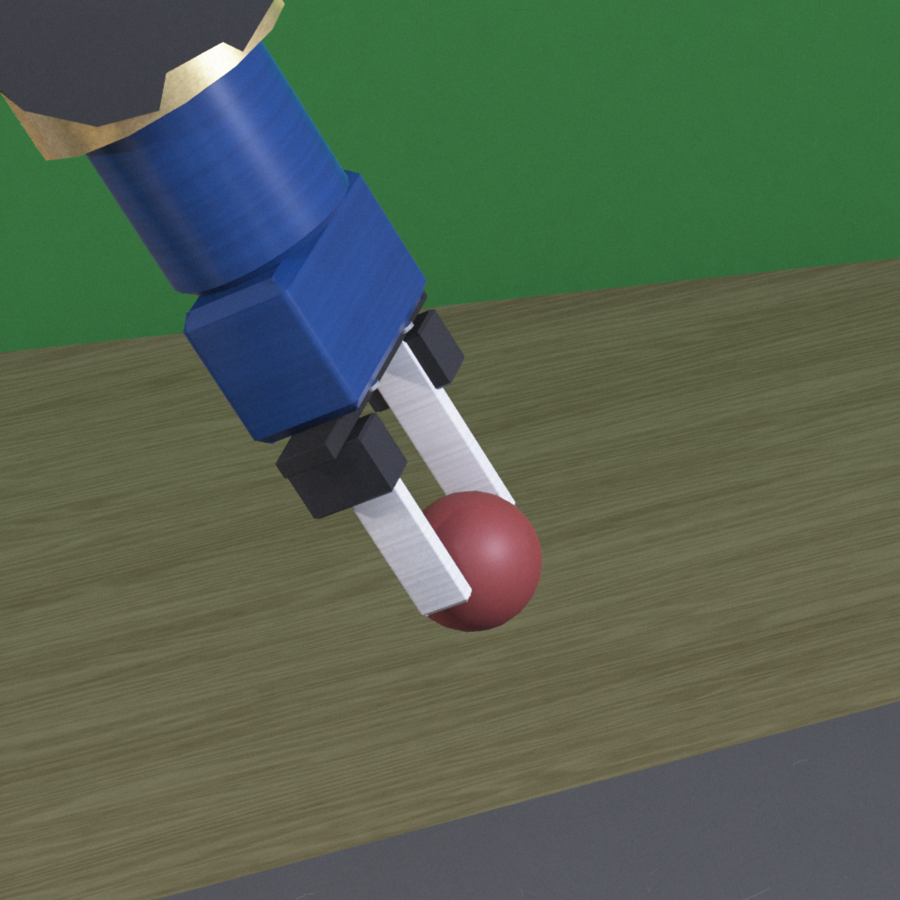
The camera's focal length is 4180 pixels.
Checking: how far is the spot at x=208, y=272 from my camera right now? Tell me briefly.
Roughly 4 feet from the viewpoint.
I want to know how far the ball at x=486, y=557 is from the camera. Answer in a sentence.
I'd say 4 feet.
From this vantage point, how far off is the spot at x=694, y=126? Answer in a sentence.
I'd estimate 13 feet.
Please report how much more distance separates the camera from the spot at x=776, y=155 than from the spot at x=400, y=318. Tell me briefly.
Roughly 9 feet farther from the camera.
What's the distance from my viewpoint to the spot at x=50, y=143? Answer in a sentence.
I'd say 4 feet.
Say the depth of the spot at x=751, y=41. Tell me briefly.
About 13 feet from the camera.
